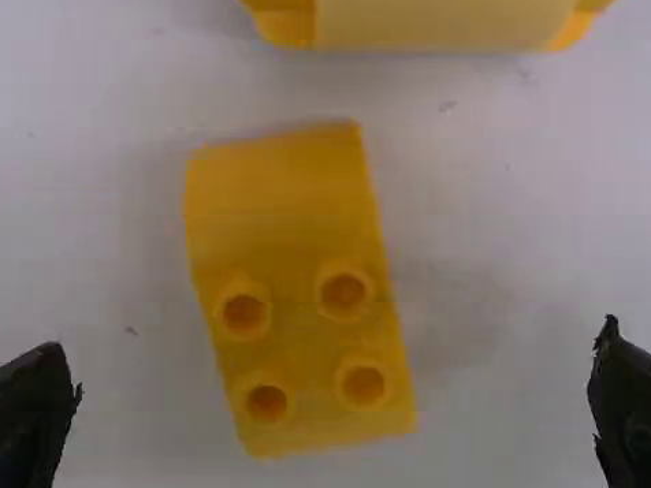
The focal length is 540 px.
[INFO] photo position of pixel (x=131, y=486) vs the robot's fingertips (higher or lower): Lower.
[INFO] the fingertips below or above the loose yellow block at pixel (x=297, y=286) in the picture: Below.
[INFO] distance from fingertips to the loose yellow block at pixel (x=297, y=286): 1.9 centimetres.
